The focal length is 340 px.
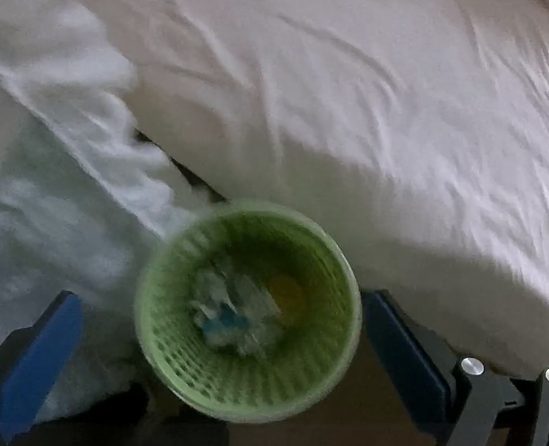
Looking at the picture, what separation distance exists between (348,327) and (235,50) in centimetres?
43.8

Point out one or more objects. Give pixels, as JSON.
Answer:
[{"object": "green mesh wastebasket", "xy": [196, 382]}]

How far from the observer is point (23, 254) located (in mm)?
258

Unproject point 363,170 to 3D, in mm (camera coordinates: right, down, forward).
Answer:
(125, -70, 461)

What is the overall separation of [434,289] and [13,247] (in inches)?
22.08

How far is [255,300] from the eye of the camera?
0.57m

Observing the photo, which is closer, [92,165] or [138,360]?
[92,165]

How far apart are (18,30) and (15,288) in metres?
0.26

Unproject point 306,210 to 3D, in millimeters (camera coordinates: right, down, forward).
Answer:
(46, -18, 487)

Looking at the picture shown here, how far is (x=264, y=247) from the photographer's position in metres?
0.57

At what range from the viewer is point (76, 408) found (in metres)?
0.50

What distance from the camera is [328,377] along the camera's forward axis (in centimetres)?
38.9

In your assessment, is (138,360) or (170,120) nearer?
(170,120)

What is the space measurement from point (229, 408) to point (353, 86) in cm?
48.9

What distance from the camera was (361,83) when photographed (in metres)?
0.50

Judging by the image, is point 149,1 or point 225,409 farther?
point 149,1

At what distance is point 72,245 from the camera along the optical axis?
309 millimetres

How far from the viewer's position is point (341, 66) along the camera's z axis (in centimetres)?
50.2
